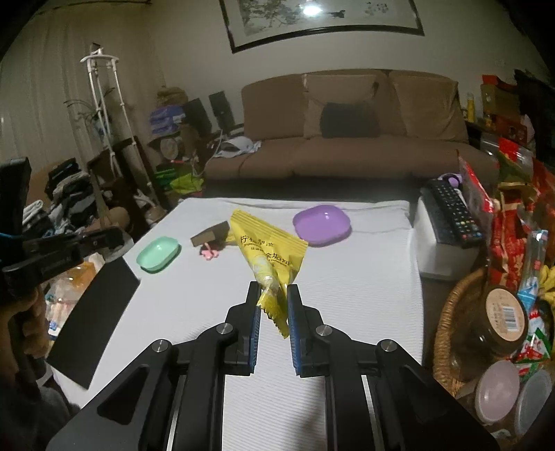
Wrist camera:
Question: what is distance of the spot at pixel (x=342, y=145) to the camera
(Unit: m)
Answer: approximately 1.087 meters

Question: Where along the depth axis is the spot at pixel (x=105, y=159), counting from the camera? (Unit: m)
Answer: approximately 1.092 meters

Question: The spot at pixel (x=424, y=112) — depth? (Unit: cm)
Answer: approximately 100.4 centimeters

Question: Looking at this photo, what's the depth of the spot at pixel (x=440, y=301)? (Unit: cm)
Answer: approximately 27.3 centimeters

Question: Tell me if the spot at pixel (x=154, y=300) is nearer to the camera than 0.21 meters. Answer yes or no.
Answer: no

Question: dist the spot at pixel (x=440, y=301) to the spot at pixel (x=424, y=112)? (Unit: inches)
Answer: approximately 54.7 inches

